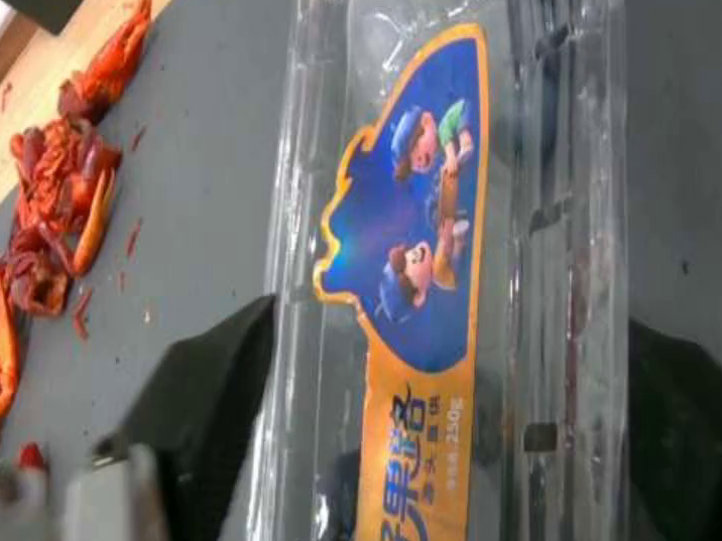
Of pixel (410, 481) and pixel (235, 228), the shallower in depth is pixel (410, 481).
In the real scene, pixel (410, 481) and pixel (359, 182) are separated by 7.3 centimeters, point to point.
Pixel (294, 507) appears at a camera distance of 16.1 centimeters.
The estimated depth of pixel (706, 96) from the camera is 12.2 centimeters.
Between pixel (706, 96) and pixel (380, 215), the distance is 8.9 centimeters.
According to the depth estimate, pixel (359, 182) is 15.7 centimeters from the camera.
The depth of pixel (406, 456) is 11.9 centimeters.
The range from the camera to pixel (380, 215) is 14.6 centimeters.
